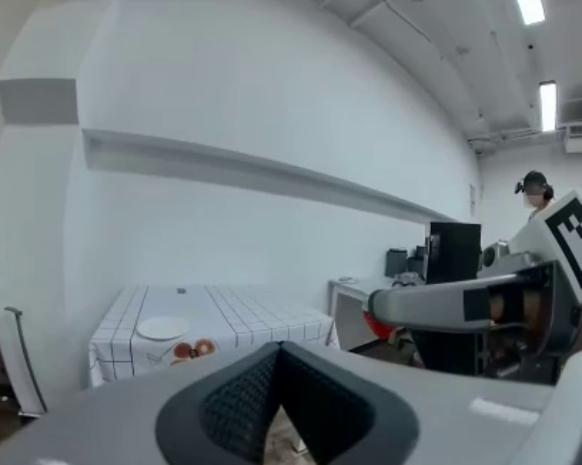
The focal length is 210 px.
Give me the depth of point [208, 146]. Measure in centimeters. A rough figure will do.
86 cm

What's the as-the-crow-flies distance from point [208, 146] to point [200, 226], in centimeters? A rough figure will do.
38 cm

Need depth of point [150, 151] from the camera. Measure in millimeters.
839 mm

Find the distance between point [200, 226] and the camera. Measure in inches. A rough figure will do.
39 in

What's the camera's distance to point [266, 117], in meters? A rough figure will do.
1.00 m

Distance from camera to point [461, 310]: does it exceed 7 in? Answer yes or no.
No

